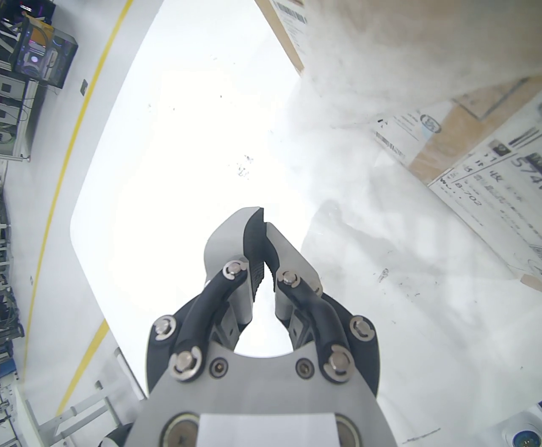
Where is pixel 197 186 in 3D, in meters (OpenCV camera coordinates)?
(-0.081, -0.047, 0.247)

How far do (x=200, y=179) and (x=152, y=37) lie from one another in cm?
23.4

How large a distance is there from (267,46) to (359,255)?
22.3cm

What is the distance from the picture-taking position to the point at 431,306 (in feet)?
0.488

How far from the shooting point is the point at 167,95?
263 millimetres

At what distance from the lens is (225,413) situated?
4.9 cm

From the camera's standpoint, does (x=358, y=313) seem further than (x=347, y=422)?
Yes

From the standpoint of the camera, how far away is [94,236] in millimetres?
371

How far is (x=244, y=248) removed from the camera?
3.85 inches

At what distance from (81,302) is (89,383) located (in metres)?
0.806

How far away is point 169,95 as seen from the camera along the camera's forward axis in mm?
261

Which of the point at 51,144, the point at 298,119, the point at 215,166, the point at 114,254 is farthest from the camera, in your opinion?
the point at 51,144

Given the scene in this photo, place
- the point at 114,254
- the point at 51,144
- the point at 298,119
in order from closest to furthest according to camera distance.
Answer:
the point at 298,119, the point at 114,254, the point at 51,144

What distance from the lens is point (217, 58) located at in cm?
22.4

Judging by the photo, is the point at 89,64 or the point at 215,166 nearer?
the point at 215,166

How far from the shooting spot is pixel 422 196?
0.148m

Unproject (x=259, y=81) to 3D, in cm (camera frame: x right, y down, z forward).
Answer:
(-0.4, -14.8, 20.3)

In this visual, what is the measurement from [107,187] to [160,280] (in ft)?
0.647

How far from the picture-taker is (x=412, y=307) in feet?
0.507

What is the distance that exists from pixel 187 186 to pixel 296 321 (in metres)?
0.223

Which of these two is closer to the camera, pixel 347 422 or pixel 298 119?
pixel 347 422

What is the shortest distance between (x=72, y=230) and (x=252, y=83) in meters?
0.488

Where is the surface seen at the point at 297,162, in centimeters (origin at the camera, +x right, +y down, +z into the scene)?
(3.2, -5.9, 19.1)
